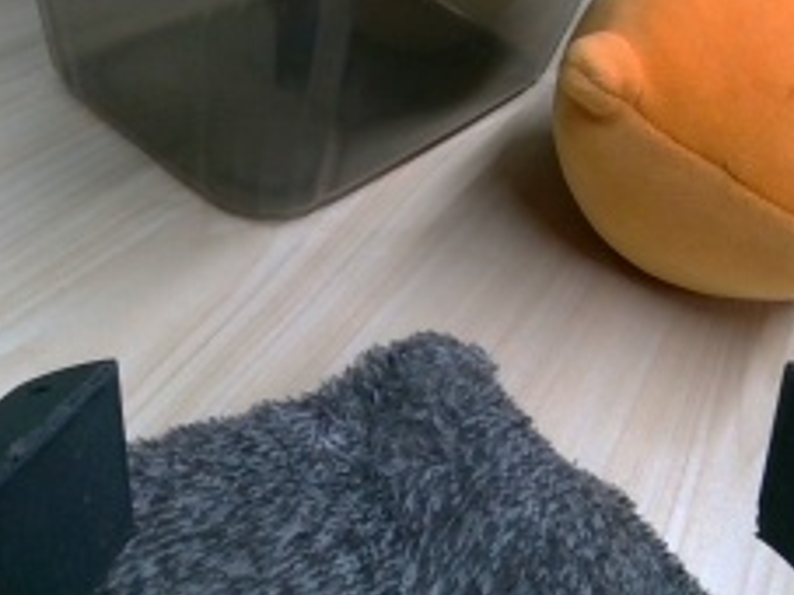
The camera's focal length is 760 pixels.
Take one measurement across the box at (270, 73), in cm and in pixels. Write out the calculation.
True span ≈ 19.1 cm
Edge pixels: (61, 73), (540, 73)
Span in pixels = 540 - 61 = 479 px
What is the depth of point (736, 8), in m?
0.209
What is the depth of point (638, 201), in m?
0.233
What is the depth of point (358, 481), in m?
0.173
